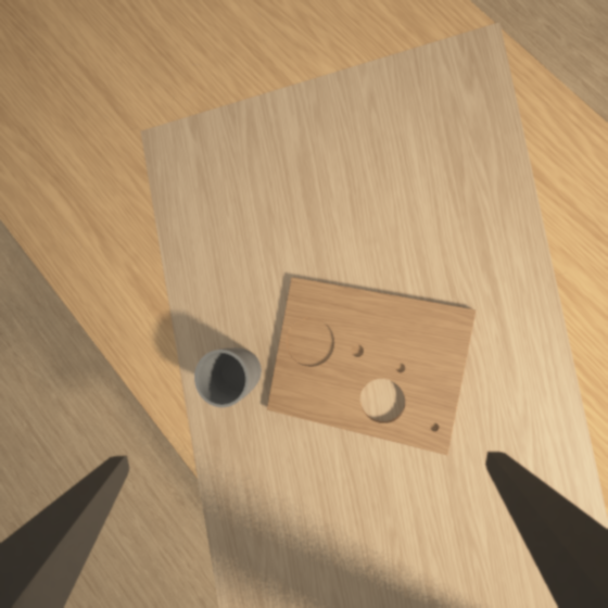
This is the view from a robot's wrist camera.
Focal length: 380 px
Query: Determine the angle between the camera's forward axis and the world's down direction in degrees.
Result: 11°.
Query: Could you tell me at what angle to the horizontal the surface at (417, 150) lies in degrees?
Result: 0°.
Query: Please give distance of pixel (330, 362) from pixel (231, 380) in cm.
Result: 11 cm.
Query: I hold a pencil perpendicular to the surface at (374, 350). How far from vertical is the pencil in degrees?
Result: 0°.
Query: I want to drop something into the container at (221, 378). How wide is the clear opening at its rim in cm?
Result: 5 cm.
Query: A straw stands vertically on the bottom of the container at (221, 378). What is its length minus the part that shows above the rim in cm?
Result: 5 cm.
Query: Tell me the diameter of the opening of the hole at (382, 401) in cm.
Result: 4 cm.
